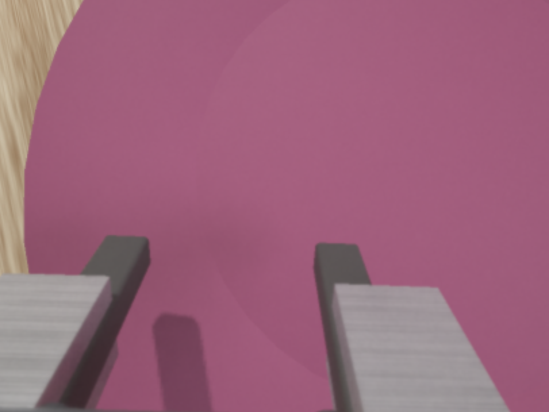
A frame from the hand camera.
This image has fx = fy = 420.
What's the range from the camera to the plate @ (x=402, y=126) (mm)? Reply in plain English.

I'd estimate 144 mm.

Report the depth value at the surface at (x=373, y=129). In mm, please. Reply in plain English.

Approximately 145 mm.

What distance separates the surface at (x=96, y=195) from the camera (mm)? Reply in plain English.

Around 141 mm.

